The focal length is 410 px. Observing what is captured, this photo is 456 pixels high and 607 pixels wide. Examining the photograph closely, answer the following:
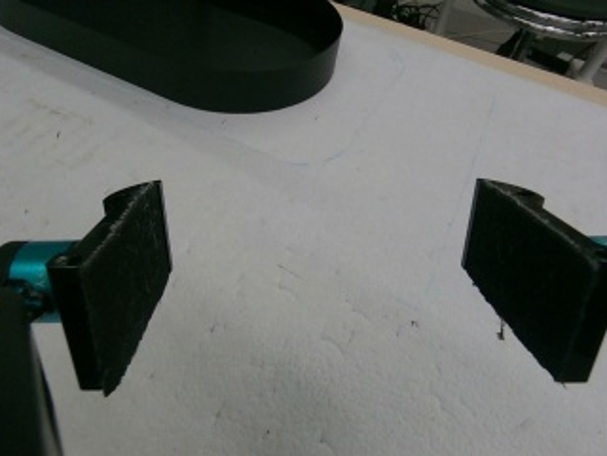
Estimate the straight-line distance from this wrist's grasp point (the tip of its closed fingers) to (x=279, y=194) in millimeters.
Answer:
110

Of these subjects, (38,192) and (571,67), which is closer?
(38,192)

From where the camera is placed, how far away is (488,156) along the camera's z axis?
0.863ft

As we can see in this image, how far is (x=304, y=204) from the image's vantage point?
217 mm

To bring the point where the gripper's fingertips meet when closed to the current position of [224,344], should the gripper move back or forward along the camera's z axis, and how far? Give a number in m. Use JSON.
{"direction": "forward", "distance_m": 0.049}

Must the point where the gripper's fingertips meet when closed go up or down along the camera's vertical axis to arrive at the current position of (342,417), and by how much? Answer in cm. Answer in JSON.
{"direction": "down", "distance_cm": 6.2}

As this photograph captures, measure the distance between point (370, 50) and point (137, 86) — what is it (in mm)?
185

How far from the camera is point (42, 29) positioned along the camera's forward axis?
0.274 m

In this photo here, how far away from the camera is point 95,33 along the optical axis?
0.831 ft

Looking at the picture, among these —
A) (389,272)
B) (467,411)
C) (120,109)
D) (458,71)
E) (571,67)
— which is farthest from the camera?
(571,67)

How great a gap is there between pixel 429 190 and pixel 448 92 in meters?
0.114

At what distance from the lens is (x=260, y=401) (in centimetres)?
15.0

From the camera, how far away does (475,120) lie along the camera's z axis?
28.8 cm

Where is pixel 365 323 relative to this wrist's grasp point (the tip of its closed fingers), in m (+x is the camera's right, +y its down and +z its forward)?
(0.022, 0.034, 0.063)

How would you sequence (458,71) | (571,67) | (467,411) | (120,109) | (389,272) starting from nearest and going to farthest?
1. (467,411)
2. (389,272)
3. (120,109)
4. (458,71)
5. (571,67)

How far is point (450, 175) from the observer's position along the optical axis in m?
0.246

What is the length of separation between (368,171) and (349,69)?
0.115 meters

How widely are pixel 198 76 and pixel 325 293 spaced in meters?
0.152

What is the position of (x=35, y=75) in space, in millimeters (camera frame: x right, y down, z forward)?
(-178, -101, 263)

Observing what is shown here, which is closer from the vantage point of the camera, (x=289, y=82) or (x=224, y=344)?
(x=224, y=344)

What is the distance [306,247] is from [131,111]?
0.475 feet

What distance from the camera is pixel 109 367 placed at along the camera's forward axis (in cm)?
7.6

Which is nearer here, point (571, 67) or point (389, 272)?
point (389, 272)

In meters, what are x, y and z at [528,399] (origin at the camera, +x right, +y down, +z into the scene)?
(0.087, 0.067, 0.163)

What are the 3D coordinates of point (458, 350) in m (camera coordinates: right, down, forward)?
(0.064, 0.051, 0.173)

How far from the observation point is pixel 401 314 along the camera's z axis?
18.1cm

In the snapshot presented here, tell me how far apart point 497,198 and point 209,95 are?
0.198 metres
